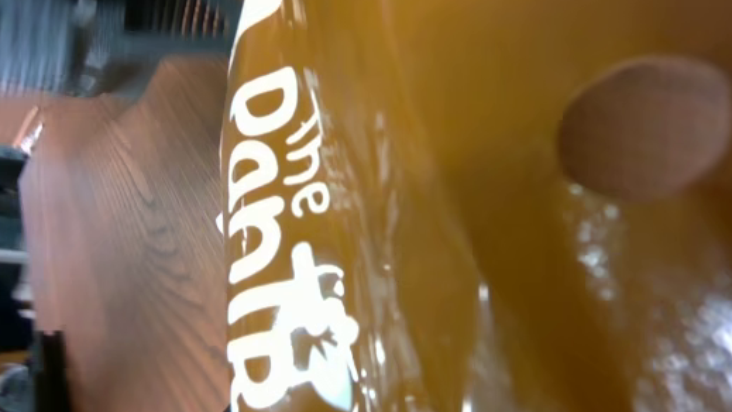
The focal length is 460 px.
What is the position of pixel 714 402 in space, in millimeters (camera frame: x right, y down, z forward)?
(94, 53, 121)

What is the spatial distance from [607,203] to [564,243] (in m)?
0.019

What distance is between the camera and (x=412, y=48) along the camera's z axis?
0.665 feet

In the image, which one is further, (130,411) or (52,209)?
(52,209)

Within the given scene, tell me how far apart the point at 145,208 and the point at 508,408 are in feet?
1.163

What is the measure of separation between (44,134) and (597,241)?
799mm

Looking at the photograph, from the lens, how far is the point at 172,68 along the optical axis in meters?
0.430

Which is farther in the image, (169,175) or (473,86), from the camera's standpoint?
(169,175)

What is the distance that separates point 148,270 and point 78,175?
256 millimetres

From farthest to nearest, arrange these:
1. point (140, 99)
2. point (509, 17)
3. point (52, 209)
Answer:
point (52, 209) > point (140, 99) > point (509, 17)

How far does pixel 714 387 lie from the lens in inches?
4.79

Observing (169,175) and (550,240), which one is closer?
(550,240)

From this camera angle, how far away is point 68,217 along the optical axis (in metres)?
0.536

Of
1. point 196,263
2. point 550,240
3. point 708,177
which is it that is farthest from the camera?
point 196,263

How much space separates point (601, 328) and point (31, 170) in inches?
32.19

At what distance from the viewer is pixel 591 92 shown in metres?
0.163

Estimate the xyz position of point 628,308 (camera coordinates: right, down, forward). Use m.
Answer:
(0.081, 0.032, 0.139)

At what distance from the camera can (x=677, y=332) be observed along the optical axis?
0.423 ft

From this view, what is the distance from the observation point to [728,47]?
13.3cm

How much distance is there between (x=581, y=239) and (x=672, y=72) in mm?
61

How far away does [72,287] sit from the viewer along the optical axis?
1.575 ft

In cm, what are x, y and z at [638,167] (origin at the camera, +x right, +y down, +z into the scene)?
(9.0, -1.3, 14.7)

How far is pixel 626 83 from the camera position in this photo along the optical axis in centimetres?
15.3
